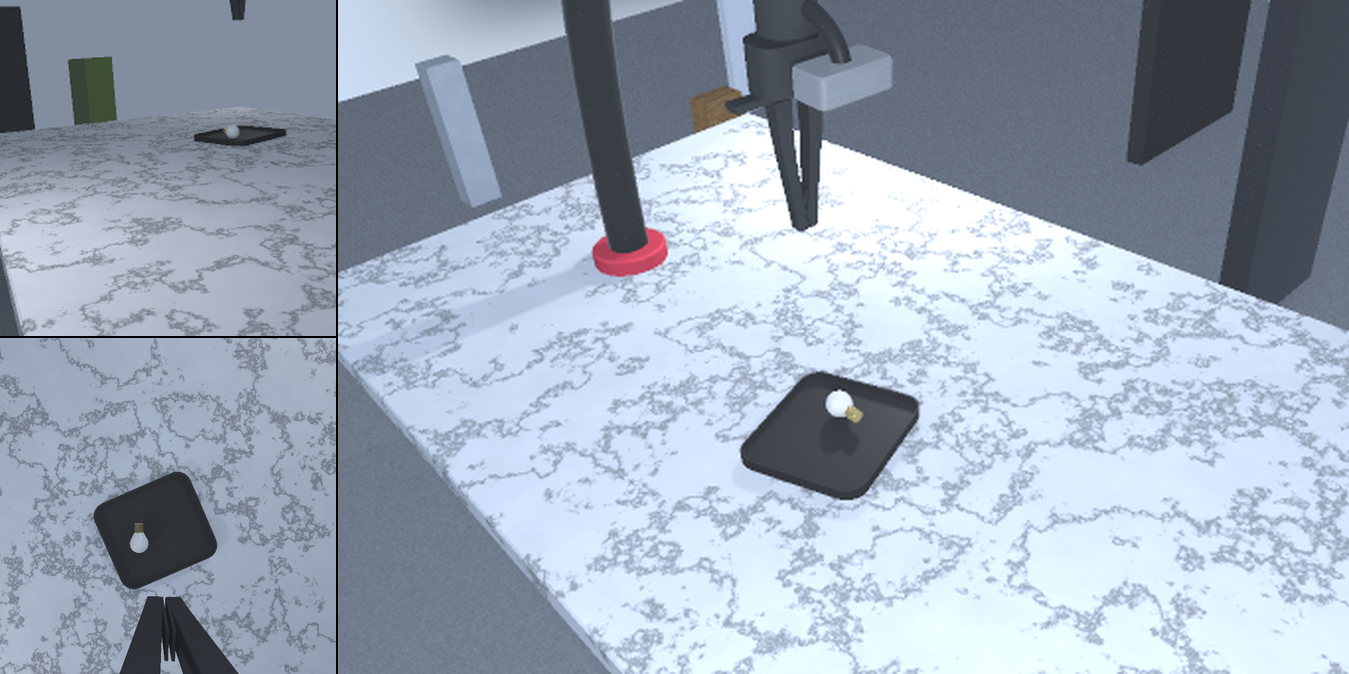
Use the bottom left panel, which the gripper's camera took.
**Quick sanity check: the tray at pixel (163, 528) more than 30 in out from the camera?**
no

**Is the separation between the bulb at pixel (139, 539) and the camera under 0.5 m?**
yes

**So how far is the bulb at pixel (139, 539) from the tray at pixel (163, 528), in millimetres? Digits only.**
42

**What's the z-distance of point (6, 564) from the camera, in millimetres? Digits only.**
309

